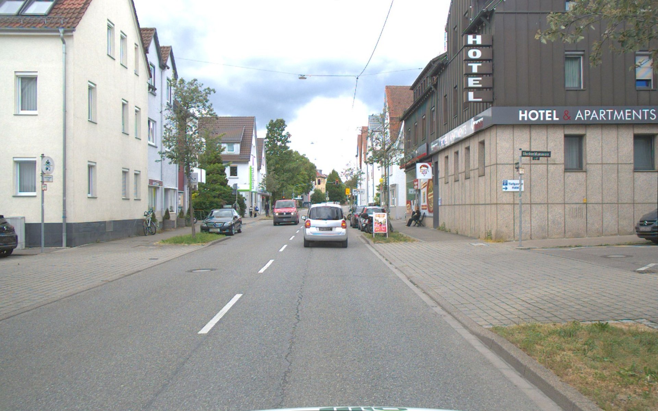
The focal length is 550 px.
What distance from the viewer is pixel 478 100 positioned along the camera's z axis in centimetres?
2078

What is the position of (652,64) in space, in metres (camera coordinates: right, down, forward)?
(2.58, -1.07, 4.49)

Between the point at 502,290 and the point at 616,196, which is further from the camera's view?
the point at 616,196

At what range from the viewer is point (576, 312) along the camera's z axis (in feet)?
25.6

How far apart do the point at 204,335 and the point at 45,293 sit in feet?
17.5

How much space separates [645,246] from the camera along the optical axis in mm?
17258

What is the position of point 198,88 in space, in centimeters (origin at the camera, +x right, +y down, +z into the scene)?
(-618, -494, 2527)

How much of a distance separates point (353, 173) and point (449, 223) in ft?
99.8

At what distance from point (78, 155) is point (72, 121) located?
4.03ft

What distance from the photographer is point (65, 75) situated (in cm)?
2032

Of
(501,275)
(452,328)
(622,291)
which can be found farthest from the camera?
(501,275)

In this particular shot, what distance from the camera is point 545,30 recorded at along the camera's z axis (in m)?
5.01

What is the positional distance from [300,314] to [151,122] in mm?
25533

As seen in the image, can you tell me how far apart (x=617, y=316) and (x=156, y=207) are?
2793 cm

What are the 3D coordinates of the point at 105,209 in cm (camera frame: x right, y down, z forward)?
(-957, 30, 2311)

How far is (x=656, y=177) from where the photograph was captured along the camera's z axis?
20755 millimetres

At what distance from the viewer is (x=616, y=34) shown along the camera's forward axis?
474cm

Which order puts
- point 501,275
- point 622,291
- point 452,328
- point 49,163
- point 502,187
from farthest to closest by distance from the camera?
point 502,187
point 49,163
point 501,275
point 622,291
point 452,328

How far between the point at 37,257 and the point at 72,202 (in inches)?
125

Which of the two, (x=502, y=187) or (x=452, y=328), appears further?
(x=502, y=187)

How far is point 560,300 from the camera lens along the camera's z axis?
28.5ft

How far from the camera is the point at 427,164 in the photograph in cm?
3233

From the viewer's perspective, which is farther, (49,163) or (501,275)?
(49,163)
